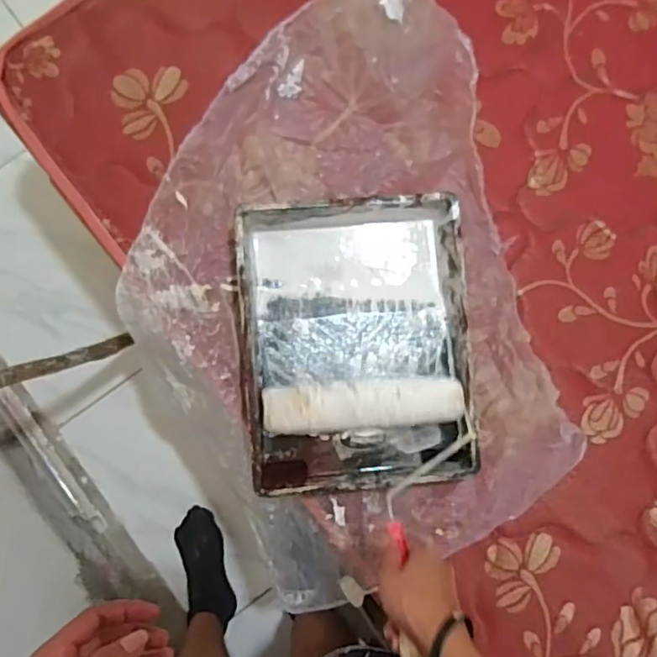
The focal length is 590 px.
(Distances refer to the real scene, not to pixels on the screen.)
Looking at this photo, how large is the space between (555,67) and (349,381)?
535 millimetres

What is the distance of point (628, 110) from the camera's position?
0.834 meters

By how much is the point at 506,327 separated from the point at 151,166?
51.7 centimetres

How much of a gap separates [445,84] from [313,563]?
65.4 cm

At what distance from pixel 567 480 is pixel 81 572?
2.905 ft

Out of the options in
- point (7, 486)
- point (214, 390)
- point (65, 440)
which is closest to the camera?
point (214, 390)

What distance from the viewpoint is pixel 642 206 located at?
32.37 inches

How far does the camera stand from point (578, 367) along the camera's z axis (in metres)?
0.795

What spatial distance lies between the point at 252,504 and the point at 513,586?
1.170 ft

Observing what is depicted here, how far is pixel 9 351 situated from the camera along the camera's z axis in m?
1.150

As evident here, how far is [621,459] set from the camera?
31.19 inches

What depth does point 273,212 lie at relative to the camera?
0.727 m

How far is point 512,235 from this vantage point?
2.576 feet

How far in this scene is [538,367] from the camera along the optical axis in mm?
777

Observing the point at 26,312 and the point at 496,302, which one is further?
the point at 26,312

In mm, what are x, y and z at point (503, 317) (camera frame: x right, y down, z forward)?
(233, -15, 785)

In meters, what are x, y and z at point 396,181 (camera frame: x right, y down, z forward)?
(0.092, -0.197, 0.793)

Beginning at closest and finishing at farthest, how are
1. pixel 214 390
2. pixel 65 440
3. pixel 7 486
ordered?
1. pixel 214 390
2. pixel 7 486
3. pixel 65 440

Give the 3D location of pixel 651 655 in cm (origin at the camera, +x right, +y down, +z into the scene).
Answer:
(41.9, 42.5, 76.6)

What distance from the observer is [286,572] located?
79.1 cm

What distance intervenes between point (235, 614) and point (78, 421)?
0.474 metres

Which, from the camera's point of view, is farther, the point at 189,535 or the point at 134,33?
the point at 189,535
